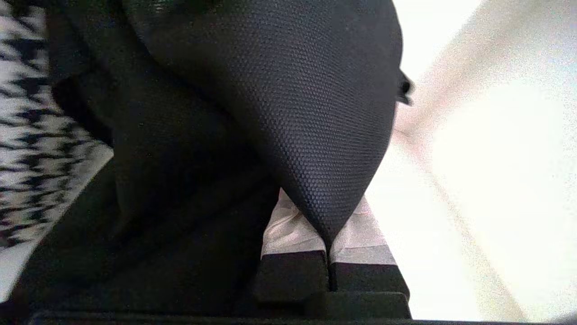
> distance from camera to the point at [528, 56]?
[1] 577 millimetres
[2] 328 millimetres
1
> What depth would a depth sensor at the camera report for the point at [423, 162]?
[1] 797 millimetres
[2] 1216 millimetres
1
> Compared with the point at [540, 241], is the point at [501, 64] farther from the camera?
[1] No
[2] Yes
2
